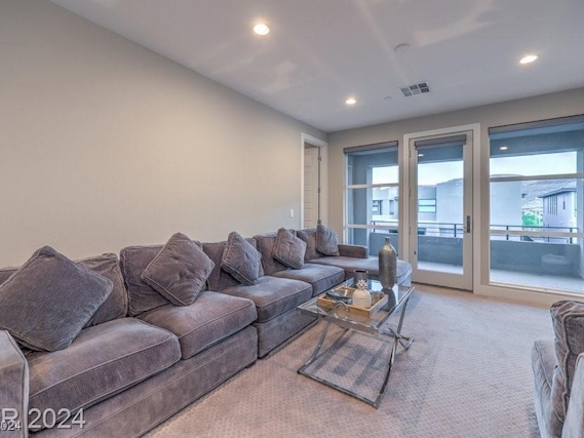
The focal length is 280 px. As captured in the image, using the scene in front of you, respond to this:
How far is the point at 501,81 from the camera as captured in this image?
11.0 feet

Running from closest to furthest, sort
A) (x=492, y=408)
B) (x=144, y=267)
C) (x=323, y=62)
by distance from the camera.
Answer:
(x=492, y=408), (x=144, y=267), (x=323, y=62)

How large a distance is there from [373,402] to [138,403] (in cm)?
138

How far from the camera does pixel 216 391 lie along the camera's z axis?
6.38ft

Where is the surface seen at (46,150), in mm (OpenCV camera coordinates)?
(-1775, -497, 2041)

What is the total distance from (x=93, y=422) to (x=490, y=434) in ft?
6.84

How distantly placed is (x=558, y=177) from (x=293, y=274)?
3.74 m

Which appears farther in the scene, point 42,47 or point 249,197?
point 249,197

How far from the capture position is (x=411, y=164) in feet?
15.4

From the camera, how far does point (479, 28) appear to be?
7.73 ft

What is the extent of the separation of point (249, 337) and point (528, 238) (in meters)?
4.10

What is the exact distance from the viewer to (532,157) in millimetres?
3912

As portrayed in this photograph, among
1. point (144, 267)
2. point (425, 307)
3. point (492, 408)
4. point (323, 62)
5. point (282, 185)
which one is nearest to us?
point (492, 408)

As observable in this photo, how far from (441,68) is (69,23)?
342 cm

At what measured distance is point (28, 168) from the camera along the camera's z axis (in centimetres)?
196

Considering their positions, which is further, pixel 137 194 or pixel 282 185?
pixel 282 185

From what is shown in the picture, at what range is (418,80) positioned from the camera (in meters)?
3.33

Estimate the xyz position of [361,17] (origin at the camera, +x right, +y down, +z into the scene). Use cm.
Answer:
(55, -158, 222)

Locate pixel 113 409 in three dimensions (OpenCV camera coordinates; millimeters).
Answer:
(-909, 971, 1435)

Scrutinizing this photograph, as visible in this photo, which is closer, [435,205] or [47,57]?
[47,57]

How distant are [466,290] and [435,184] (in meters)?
1.71

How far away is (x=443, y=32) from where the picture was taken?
2417mm

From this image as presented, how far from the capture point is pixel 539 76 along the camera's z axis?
3.22m
